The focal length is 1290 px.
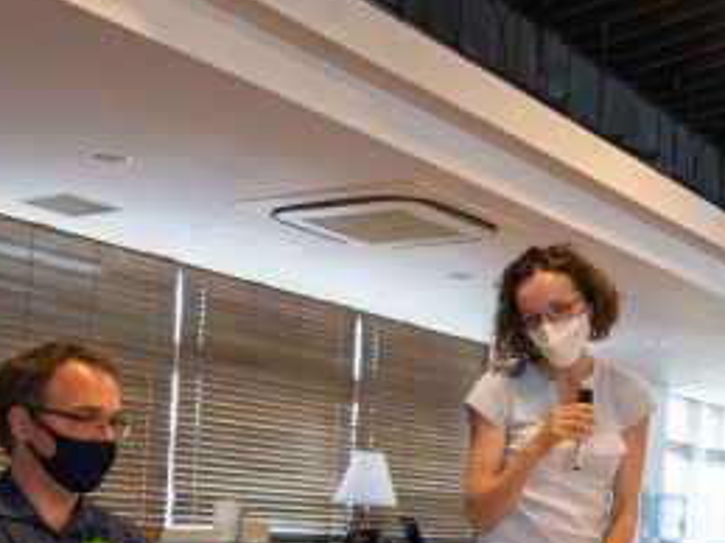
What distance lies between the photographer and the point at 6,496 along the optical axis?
7.37 ft

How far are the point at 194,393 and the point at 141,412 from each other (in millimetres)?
409

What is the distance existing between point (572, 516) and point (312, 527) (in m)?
5.97

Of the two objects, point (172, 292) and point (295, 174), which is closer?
point (295, 174)

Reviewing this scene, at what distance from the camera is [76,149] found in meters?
5.51

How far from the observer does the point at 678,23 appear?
7.47 meters

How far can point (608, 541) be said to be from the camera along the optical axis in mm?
2518

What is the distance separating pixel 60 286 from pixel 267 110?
2.71 m

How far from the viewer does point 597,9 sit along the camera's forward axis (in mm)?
7251

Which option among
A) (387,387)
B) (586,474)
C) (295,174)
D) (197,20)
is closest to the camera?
(586,474)

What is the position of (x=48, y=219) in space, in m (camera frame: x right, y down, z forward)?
(-1.58, -0.25, 6.92)

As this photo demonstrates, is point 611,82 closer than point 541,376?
No

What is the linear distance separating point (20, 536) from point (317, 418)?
20.7ft

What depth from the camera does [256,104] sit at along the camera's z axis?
15.6 feet

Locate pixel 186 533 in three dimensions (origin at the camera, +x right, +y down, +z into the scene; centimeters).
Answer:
(-92, 138, 681)

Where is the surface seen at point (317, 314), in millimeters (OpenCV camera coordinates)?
(-282, 292, 8541)

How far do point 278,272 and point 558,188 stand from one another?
221cm

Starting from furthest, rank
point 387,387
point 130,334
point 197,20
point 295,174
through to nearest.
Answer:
point 387,387 → point 130,334 → point 295,174 → point 197,20

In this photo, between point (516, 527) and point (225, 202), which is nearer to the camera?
point (516, 527)

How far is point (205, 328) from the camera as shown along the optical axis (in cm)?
780

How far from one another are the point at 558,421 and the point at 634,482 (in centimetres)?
43

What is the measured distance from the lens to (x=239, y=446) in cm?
790

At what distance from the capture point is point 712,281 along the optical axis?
7.52m
